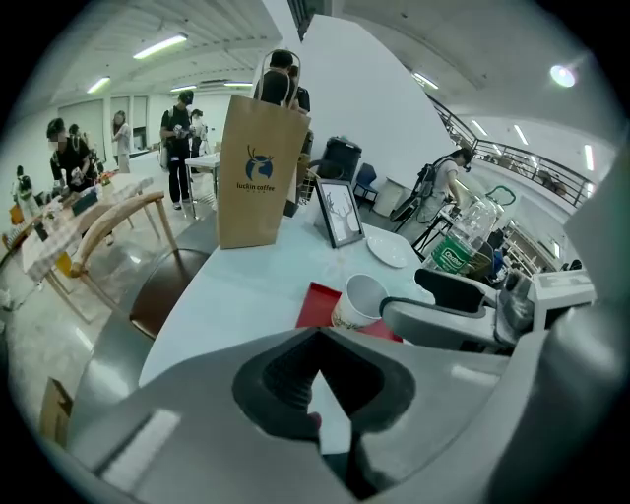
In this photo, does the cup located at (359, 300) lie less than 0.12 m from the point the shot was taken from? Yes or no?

no

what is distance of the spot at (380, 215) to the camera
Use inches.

112.4

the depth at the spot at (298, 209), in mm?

519

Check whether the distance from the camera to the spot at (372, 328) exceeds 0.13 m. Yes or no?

yes

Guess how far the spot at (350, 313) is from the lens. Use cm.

18.5

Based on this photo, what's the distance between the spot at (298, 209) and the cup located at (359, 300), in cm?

39.4

